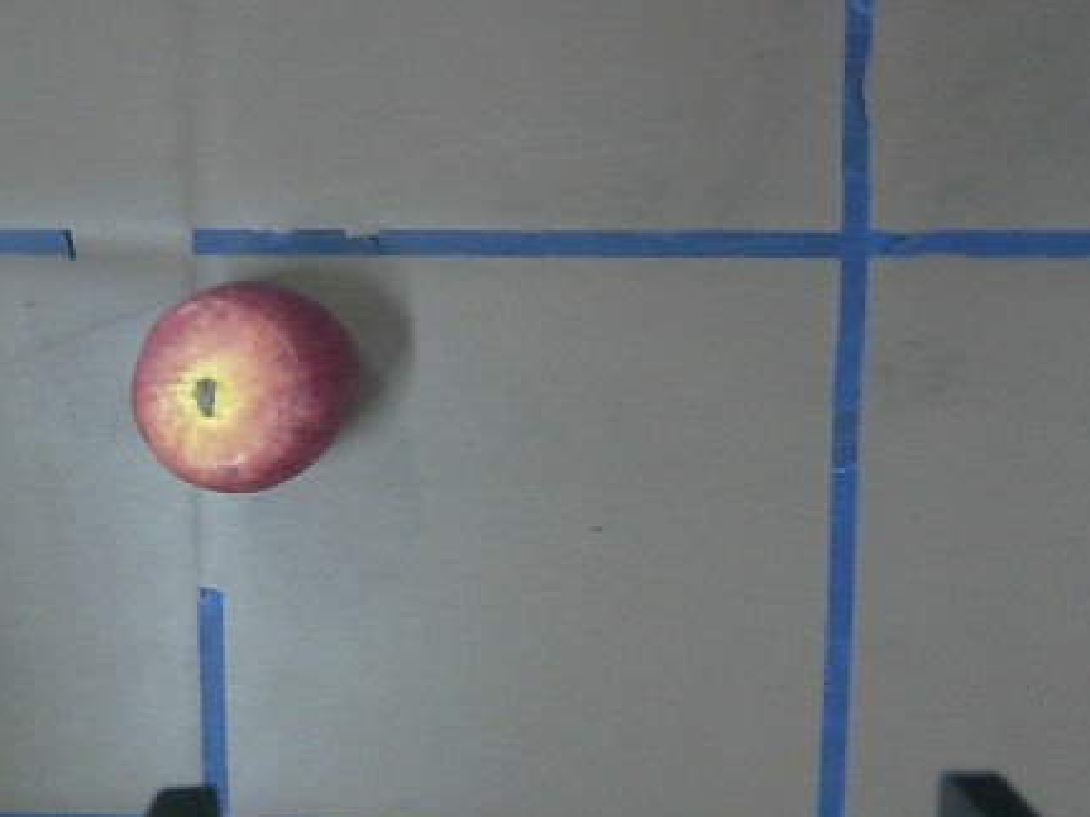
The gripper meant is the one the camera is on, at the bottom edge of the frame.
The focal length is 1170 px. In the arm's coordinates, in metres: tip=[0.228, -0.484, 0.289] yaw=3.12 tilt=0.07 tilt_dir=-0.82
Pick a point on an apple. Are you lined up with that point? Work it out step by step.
Apple: pixel (246, 368)
Where the gripper would land: (562, 495)
Offset right in the picture: about -0.102 m
Offset up in the picture: about 0.054 m
Picture right, in the arm's axes = (cos(yaw), sin(yaw)) = (cos(3.12), sin(3.12)) = (-1.000, 0.022)
Picture up, in the arm's axes = (-sin(yaw), cos(yaw)) = (-0.022, -1.000)
Move = offset right * picture right + offset up * picture up = -0.102 * (-1.000, 0.022) + 0.054 * (-0.022, -1.000) = (0.101, -0.056) m
New position = tip + move = (0.228, -0.484) + (0.101, -0.056) = (0.329, -0.540) m
Distance to move = sqrt(0.101^2 + (-0.056)^2) = 0.115 m
Lined up (within 0.02 m)? 0.115 >= 0.02, so no
